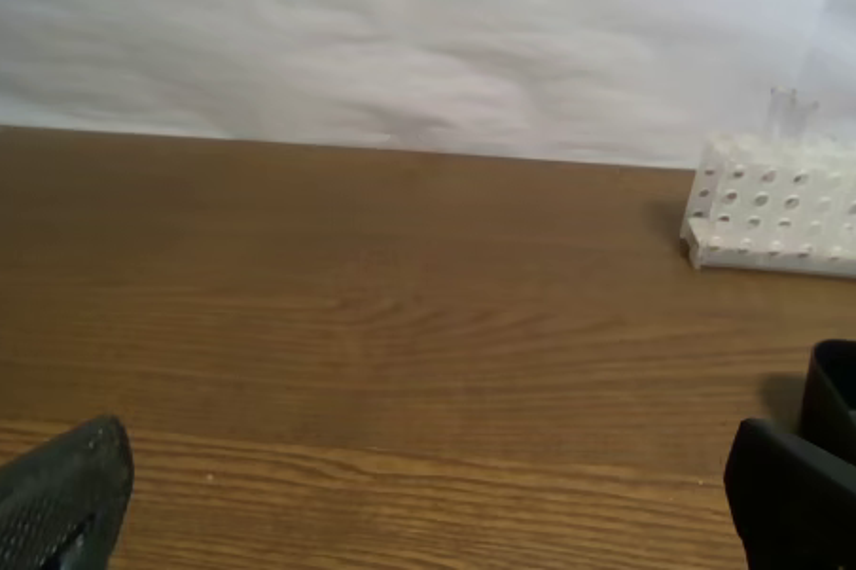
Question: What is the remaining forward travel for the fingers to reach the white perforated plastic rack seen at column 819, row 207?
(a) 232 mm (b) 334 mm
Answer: b

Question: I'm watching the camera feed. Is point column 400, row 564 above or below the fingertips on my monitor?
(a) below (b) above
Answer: a

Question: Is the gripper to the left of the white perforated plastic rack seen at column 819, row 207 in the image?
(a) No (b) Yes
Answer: b

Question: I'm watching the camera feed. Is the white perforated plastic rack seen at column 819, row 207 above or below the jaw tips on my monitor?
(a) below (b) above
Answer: b

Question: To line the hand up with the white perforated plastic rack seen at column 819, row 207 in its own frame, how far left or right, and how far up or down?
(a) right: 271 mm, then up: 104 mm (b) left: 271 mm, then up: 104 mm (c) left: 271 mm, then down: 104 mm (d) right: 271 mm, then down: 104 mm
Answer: d

